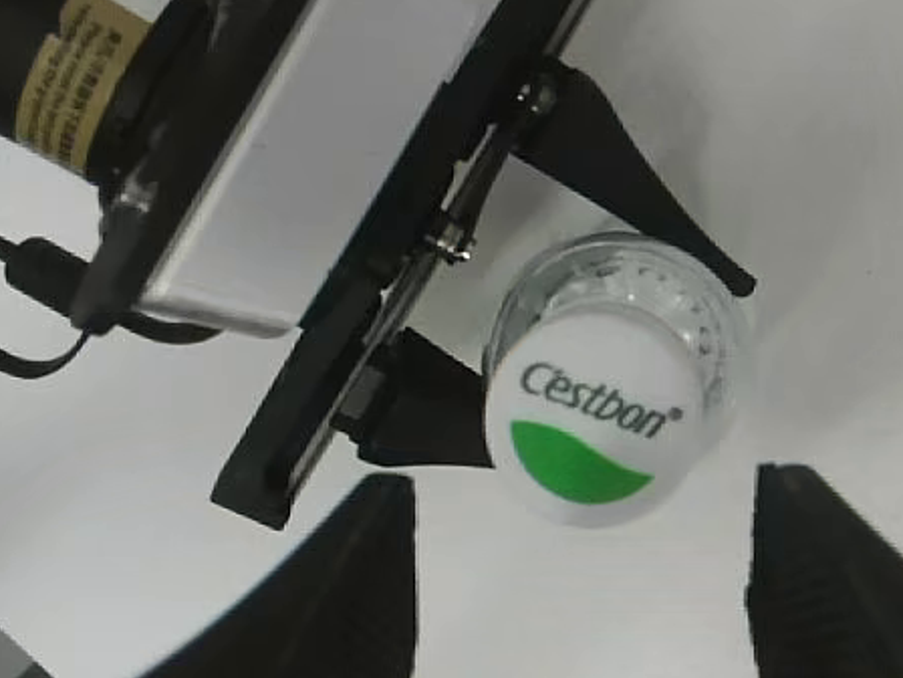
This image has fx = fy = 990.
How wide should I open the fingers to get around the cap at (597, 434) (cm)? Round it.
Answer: Around 3cm.
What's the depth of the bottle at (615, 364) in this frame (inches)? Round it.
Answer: Around 5in.
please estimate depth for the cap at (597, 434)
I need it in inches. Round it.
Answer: Around 5in.
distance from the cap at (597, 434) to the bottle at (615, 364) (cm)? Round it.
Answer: Around 1cm.
